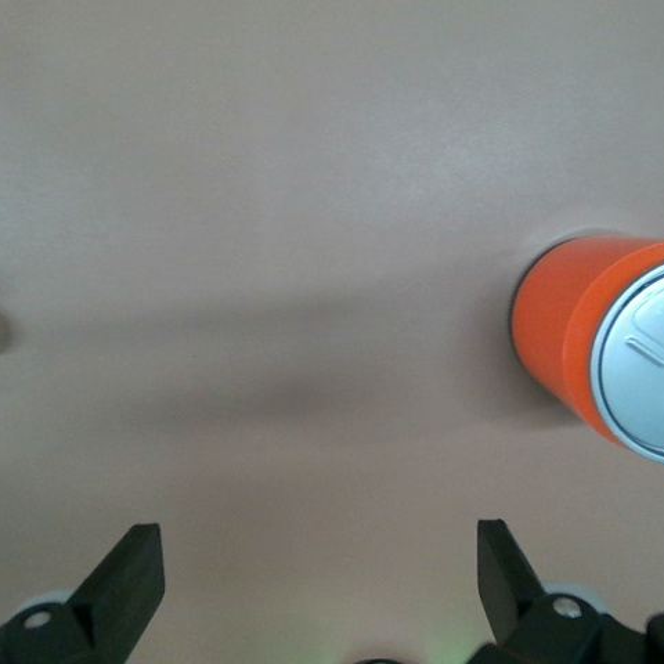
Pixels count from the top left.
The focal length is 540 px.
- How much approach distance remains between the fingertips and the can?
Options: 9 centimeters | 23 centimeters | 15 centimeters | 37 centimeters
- 23 centimeters
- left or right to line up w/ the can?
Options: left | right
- right
